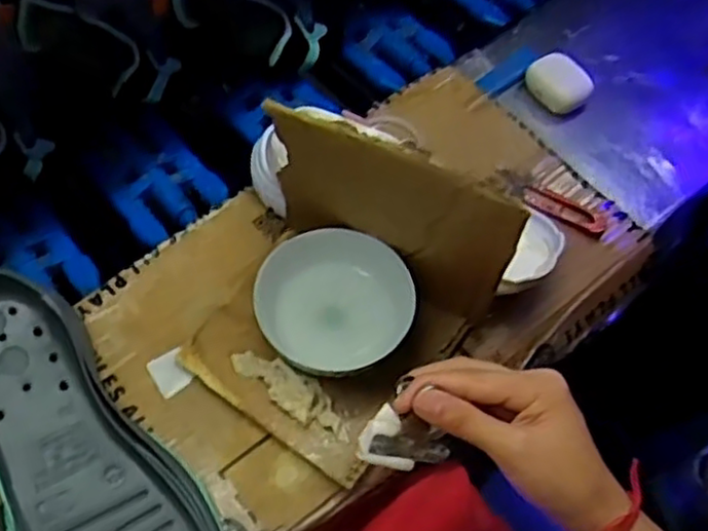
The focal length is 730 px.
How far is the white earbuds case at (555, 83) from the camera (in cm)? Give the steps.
Edge pixels: (535, 60), (581, 107)
Physical size ≈ 6.0 cm
Apparent size = √((581 − 535)² + (107 − 60)²) = 66 px
Depth = focal length × physical size / apparent size = 730 × 6.0 / 66 = 66.4 cm
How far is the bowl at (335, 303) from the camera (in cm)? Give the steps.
Edge pixels: (252, 302), (417, 302)
Physical size ≈ 12.1 cm
Apparent size = 417 − 252 = 165 px
Depth = focal length × physical size / apparent size = 730 × 12.1 / 165 = 53.5 cm
